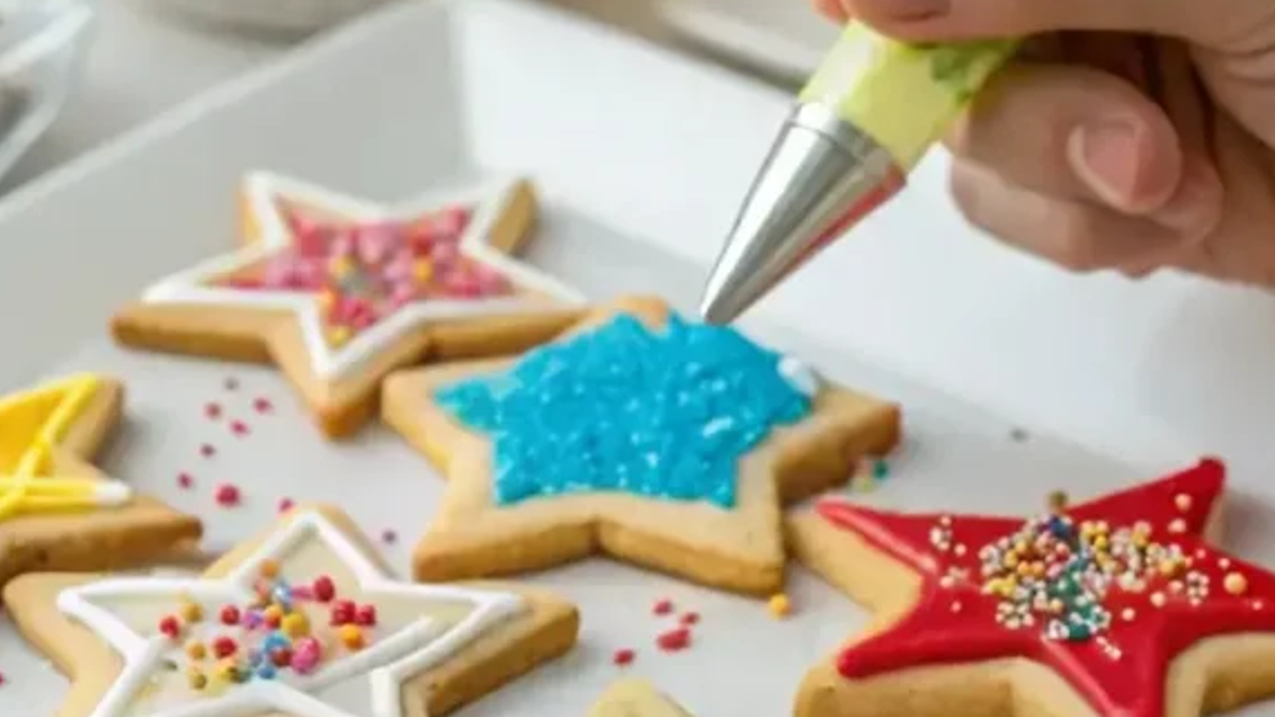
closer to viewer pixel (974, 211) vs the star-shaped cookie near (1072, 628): The star-shaped cookie near (1072, 628)
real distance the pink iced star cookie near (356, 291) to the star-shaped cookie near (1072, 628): 5.0 inches
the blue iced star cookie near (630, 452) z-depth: 21.4 inches
